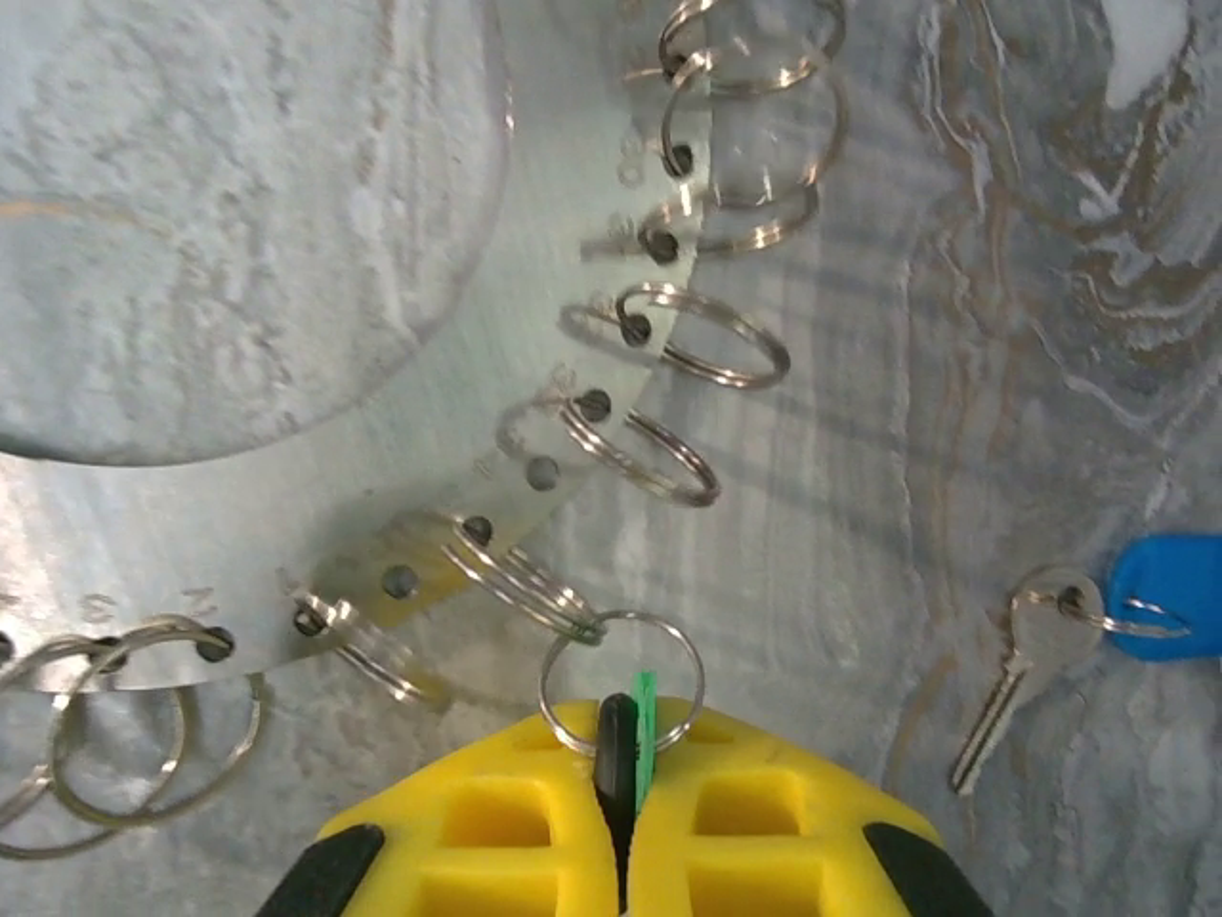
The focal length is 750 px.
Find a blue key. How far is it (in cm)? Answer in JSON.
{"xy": [1165, 591], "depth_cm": 12.7}
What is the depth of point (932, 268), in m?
0.113
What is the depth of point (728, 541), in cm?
10.9
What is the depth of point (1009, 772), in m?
0.128
